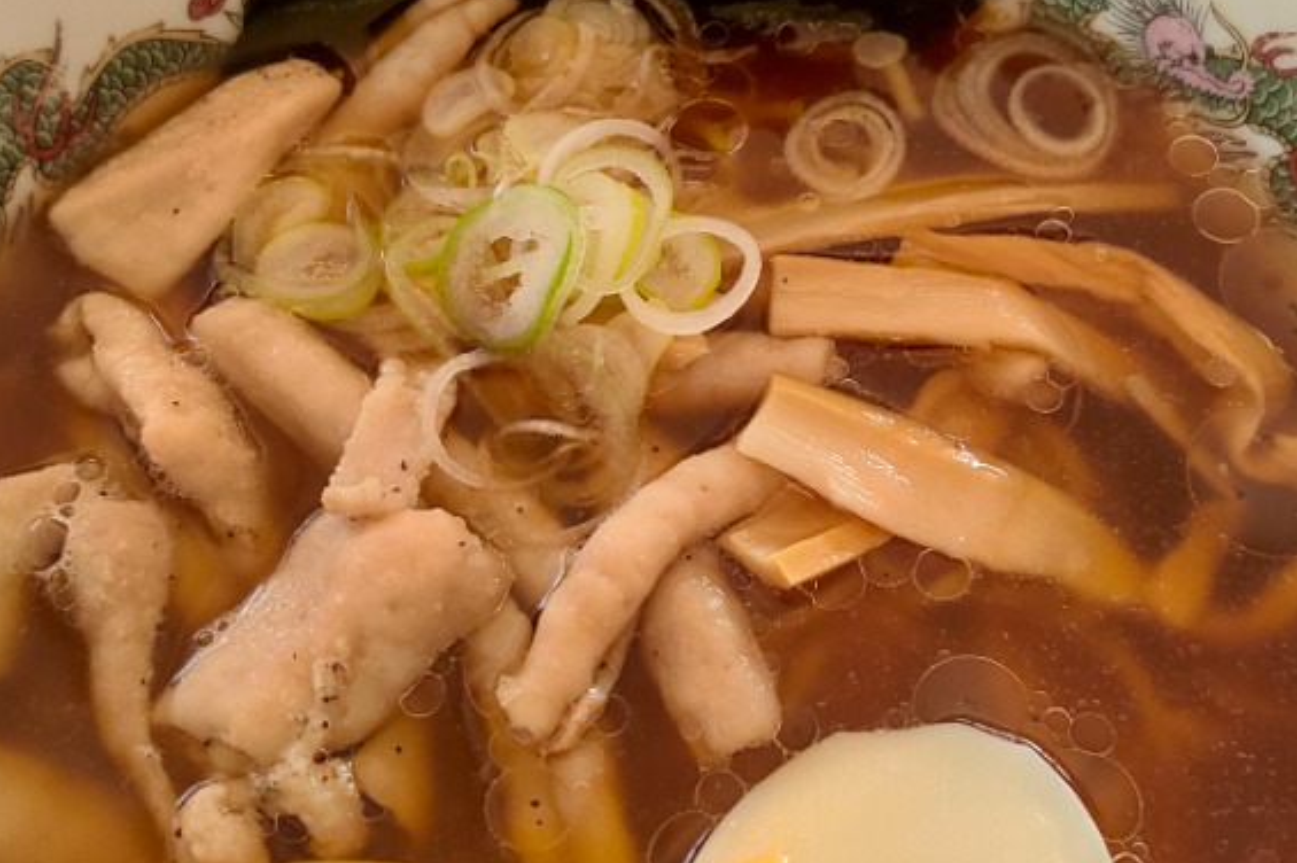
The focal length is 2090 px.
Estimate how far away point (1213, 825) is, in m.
0.195
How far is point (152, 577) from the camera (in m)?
0.202
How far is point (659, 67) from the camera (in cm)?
23.6
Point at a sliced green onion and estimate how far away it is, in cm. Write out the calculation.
Position in the image: (513, 265)
Opposite edges: (467, 340), (556, 189)
Size in pixels = sqrt((556 - 467)^2 + (340 - 189)^2) = 175 px
Physical size ≈ 1.8 cm
Distance = focal length * physical size / size in pixels = 2090 * 1.8 / 175 = 21.5 cm
